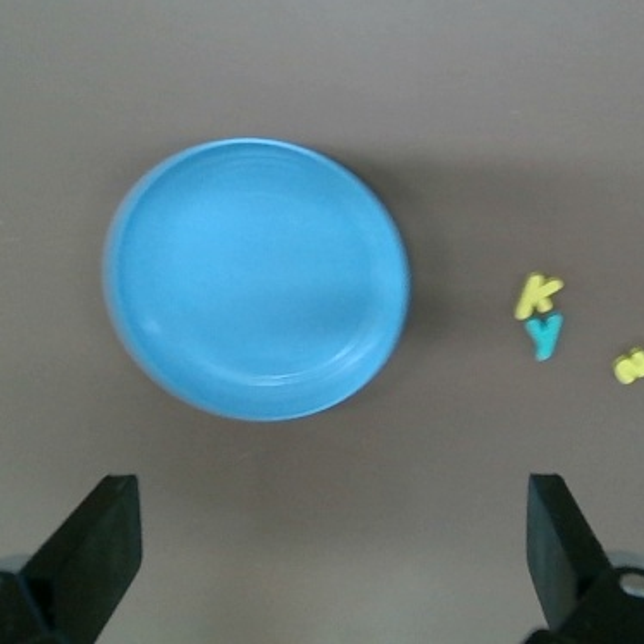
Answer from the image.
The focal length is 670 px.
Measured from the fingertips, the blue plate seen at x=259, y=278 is 307 mm away.
